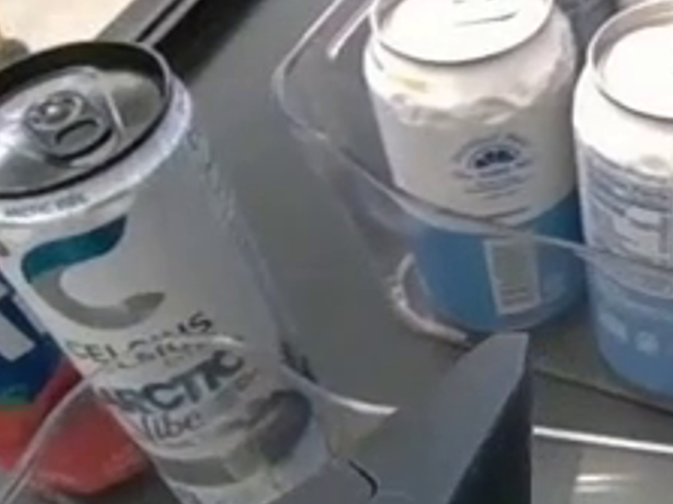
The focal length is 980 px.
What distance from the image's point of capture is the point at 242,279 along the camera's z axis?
0.905 ft

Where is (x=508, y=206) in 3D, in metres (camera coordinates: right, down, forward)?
(0.054, -0.014, 0.304)

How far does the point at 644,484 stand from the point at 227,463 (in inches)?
5.16

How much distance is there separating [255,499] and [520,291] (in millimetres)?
108

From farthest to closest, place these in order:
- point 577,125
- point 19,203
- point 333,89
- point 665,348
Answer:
point 333,89 → point 665,348 → point 577,125 → point 19,203

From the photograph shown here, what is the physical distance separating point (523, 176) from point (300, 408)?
10.0 cm

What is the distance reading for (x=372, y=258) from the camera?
0.397m

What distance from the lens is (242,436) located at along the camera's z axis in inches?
12.01

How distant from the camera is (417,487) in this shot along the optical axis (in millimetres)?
70

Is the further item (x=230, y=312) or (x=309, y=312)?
(x=309, y=312)

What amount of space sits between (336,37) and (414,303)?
0.104m

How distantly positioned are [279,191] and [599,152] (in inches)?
8.49

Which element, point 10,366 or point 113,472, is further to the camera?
point 113,472

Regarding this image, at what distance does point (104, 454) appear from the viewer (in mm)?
353

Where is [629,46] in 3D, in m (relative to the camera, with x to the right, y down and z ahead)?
(0.082, -0.058, 0.265)

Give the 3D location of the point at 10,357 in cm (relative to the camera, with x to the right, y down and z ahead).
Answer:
(-8.9, 3.0, 31.0)

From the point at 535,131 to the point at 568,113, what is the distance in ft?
0.045

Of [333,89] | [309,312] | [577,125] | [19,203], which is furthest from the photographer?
[309,312]

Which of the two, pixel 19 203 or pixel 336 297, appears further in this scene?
pixel 336 297

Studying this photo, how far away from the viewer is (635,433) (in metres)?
0.324

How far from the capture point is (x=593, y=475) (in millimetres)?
319

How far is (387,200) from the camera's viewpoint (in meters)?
0.305

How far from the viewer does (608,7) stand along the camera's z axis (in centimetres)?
32.9
